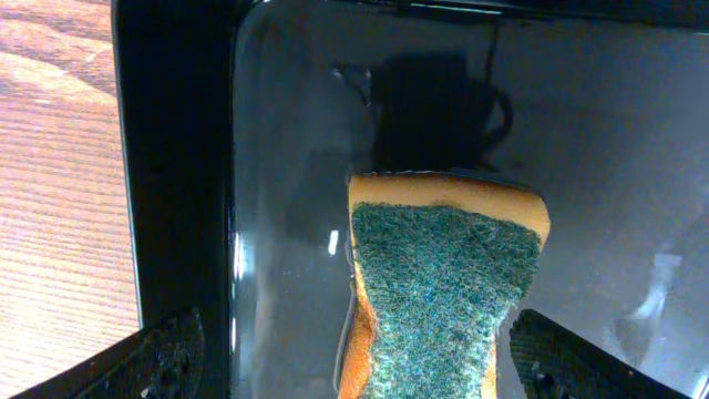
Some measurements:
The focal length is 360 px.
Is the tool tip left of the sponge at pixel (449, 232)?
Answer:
yes
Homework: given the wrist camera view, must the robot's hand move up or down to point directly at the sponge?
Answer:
up
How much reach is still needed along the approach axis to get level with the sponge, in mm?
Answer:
11
